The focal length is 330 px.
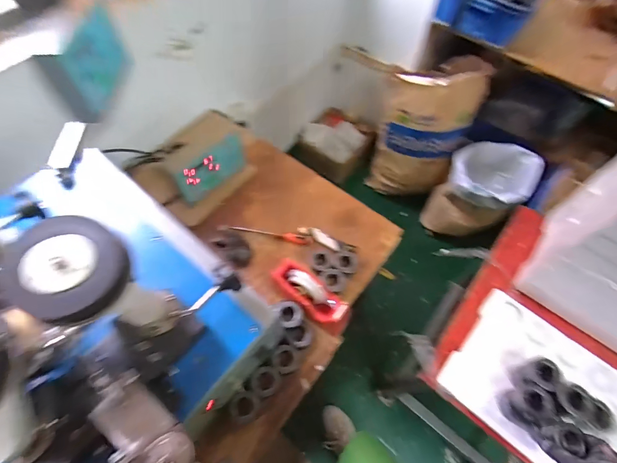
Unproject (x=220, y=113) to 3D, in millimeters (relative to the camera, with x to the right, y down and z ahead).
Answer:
(-309, -417, 1162)

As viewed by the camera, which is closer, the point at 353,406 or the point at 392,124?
the point at 353,406

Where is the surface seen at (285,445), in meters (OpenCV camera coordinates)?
(-0.083, 0.764, 1.175)

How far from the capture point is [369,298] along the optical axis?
1375 mm

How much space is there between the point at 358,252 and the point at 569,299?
0.501m

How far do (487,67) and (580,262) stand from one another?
35.38 inches

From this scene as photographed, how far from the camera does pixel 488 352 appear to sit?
79.0 cm

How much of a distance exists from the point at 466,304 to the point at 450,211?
719 mm

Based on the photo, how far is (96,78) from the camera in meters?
0.662

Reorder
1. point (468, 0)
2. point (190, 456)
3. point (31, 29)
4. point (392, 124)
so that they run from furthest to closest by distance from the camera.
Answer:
1. point (392, 124)
2. point (468, 0)
3. point (31, 29)
4. point (190, 456)

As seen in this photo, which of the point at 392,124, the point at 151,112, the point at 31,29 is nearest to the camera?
the point at 31,29

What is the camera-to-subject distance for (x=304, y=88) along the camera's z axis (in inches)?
60.74

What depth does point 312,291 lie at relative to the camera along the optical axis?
2.452 feet

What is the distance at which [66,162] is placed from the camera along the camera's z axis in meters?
0.661

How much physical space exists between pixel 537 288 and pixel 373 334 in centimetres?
64.7

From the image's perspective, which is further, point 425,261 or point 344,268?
point 425,261

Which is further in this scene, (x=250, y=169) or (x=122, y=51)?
(x=250, y=169)

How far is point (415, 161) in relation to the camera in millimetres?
1535

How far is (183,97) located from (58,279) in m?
0.803

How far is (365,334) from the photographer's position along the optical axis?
52.52 inches

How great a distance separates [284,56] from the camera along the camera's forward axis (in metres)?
1.412

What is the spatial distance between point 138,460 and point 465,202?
1375 mm

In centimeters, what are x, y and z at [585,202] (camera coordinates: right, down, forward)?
(66.4, -7.0, 79.0)
